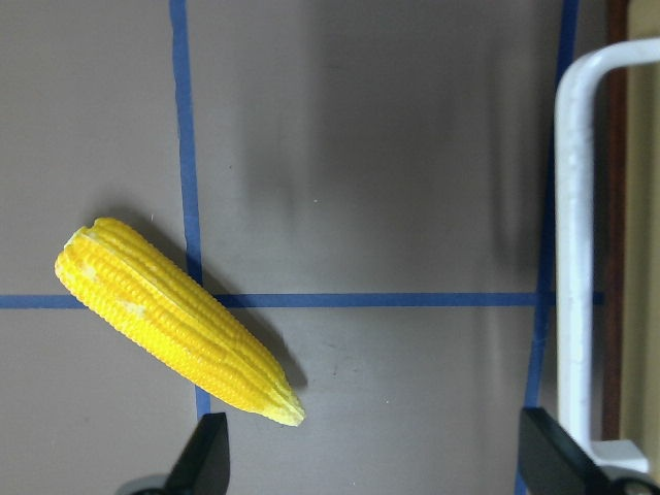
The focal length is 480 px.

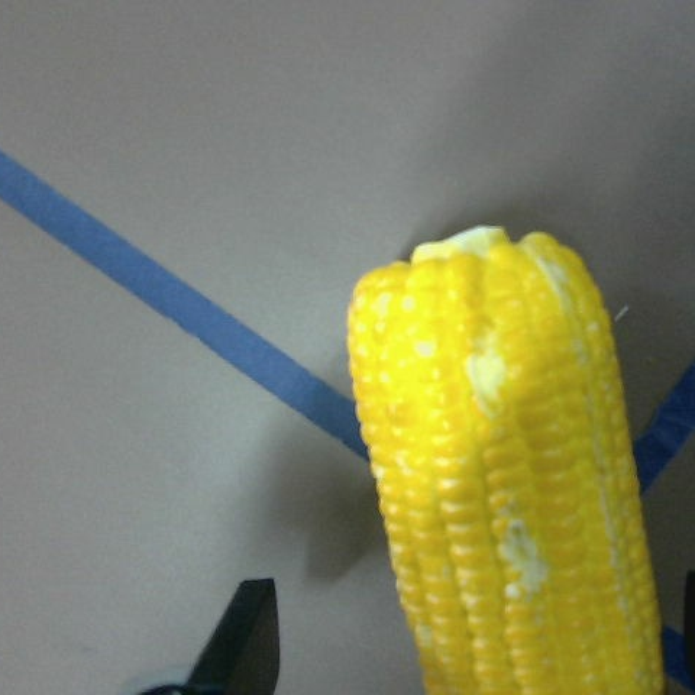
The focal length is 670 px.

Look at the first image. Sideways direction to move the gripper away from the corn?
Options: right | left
right
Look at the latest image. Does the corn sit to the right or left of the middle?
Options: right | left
right
